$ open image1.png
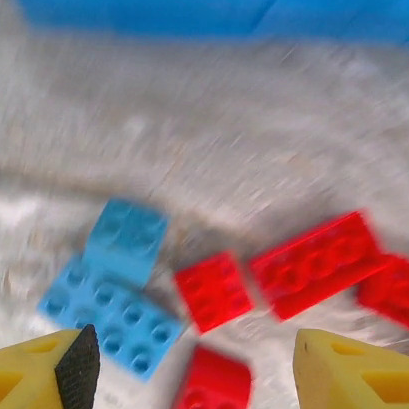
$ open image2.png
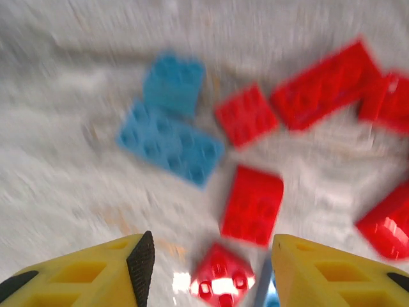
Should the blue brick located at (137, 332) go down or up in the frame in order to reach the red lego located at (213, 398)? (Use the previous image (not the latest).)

Down.

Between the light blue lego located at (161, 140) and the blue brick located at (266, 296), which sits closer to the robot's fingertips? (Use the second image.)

The light blue lego.

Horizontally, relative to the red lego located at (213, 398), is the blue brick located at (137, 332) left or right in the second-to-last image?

Left.

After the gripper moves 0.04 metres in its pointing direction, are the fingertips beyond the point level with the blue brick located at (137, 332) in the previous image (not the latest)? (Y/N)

N.

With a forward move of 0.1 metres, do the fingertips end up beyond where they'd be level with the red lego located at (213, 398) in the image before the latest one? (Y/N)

Y.

